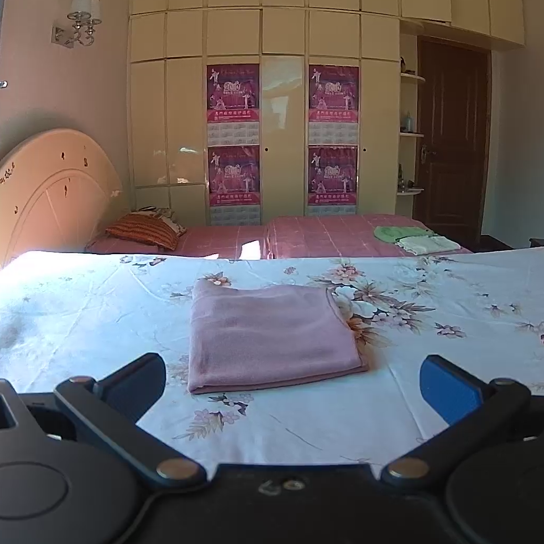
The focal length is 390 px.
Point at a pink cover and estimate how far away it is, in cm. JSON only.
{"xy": [305, 237], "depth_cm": 203.8}
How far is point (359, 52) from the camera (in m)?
2.635
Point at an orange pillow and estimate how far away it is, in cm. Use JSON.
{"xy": [142, 229], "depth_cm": 201.8}
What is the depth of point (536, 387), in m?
0.464
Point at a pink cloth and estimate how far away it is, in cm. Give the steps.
Pixel: (271, 336)
Edges: (190, 337), (348, 326)
Size in pixels = sqrt((348 - 190)^2 + (337 - 326)^2) = 158 px
Real size ≈ 23.4 cm
Distance from the camera = focal length * real size / size in pixels = 390 * 23.4 / 158 = 57.8 cm
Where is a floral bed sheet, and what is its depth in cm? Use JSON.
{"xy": [462, 307], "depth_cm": 71.1}
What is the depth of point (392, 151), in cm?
295.1
